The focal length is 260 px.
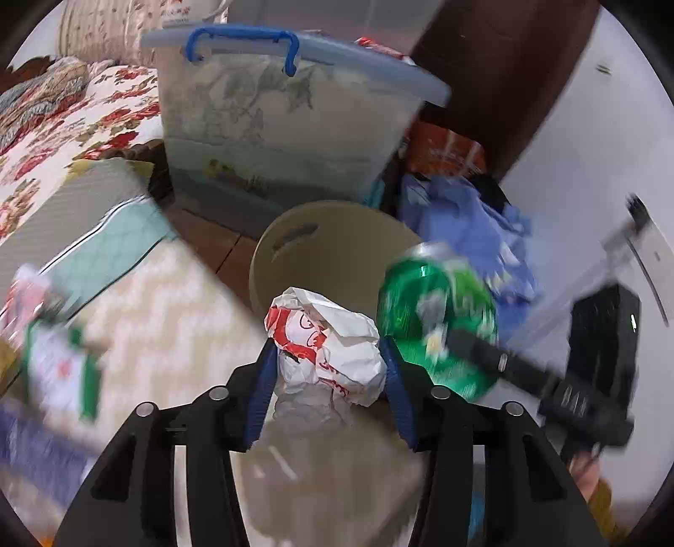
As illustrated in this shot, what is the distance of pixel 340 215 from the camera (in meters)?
0.304

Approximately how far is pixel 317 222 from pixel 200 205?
0.967ft

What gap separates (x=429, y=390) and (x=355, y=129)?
0.298 meters

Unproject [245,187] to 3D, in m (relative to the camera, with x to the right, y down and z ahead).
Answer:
(-0.138, -0.154, 0.383)

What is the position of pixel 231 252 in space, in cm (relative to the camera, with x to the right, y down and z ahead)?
(-19.1, -5.9, 47.3)

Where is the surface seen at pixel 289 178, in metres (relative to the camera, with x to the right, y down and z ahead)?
(-0.060, -0.153, 0.353)

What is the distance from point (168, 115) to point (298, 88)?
24.3 centimetres

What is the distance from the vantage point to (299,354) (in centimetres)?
10.5

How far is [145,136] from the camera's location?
392mm

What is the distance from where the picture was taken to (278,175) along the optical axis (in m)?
0.351

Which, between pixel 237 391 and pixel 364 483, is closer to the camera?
pixel 237 391

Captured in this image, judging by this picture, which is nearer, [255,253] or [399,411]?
[399,411]

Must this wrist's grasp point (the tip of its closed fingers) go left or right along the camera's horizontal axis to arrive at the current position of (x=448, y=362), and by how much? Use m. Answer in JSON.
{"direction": "right", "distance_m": 0.073}

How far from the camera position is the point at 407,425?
7.2 cm

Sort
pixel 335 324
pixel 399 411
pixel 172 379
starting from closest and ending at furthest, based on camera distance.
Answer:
pixel 399 411 → pixel 335 324 → pixel 172 379

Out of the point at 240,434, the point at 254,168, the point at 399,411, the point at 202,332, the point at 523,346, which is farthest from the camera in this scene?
the point at 523,346

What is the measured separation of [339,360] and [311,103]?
0.944 feet

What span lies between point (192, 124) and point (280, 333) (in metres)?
0.383

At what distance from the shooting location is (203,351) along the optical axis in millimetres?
153

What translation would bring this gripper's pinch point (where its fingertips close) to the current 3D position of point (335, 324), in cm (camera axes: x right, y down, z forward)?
(0.2, -1.7, -2.1)

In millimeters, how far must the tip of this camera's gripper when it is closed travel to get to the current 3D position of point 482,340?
93

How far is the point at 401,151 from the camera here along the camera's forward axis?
88.2 centimetres

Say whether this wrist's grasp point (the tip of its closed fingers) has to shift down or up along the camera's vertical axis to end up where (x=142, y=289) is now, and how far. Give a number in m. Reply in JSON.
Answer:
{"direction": "up", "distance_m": 0.029}

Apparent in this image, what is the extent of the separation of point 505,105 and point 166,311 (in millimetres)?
1298

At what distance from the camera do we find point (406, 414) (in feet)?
0.244

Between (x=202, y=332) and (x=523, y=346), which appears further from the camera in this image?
(x=523, y=346)

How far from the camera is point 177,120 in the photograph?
303 millimetres
